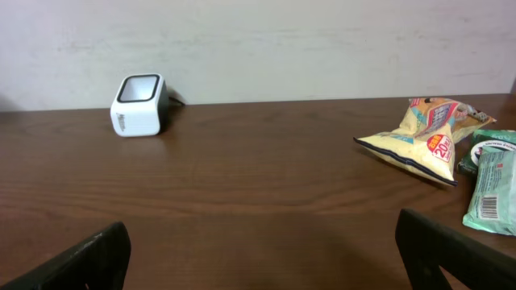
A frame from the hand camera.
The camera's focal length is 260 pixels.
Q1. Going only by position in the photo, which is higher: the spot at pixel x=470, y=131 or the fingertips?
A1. the spot at pixel x=470, y=131

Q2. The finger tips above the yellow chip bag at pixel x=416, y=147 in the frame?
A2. no

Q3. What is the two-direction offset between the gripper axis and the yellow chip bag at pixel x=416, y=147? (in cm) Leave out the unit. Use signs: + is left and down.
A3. [-20.8, 7.4]

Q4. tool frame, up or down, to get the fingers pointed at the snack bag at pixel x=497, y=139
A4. down

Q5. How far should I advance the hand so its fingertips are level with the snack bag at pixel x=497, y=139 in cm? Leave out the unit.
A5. 25.3

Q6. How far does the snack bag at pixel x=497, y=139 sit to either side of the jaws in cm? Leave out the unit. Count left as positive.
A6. -32.6

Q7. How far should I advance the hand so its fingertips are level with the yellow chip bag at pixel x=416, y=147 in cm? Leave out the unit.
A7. 23.6

